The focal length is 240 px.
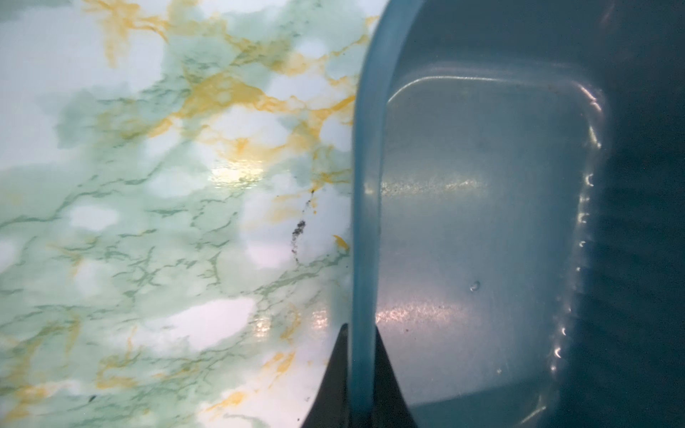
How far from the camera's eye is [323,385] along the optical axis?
6.4 cm

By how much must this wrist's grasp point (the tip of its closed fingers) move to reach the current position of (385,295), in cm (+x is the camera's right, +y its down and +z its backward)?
(1.6, -0.3, -3.5)

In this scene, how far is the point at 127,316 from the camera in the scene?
112 mm

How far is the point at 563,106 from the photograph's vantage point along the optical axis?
0.394 feet

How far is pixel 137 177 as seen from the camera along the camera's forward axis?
0.102 metres

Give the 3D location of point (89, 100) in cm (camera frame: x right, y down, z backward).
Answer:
(-10.5, -3.6, -9.4)

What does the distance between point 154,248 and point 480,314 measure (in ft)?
0.562

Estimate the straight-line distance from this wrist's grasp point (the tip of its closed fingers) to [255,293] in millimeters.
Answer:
58

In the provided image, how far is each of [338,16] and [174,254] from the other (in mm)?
123

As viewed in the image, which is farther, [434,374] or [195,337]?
[434,374]

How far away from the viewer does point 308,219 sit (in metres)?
0.118

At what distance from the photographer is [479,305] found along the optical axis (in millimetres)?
138

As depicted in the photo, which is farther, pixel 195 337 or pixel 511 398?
pixel 511 398

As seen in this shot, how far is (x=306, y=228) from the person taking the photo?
4.68 inches

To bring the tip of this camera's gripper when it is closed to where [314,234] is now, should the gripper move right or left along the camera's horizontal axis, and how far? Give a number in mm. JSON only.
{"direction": "left", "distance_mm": 20}

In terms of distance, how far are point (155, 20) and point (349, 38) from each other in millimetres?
76

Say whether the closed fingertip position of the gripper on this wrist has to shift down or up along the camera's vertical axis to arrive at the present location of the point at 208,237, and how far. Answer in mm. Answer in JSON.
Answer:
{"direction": "up", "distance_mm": 34}

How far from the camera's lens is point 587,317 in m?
0.141

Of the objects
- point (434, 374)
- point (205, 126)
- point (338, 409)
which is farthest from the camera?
point (434, 374)

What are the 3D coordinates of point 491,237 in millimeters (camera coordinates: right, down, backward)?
(72, 20, -130)

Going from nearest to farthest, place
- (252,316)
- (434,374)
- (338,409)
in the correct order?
1. (338,409)
2. (252,316)
3. (434,374)

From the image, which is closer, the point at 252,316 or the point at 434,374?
the point at 252,316

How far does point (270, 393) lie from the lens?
0.134 metres

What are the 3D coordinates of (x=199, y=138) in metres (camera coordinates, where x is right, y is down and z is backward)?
(-0.068, -0.025, -0.103)

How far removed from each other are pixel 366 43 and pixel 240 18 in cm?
5.3

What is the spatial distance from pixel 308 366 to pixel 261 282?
0.055m
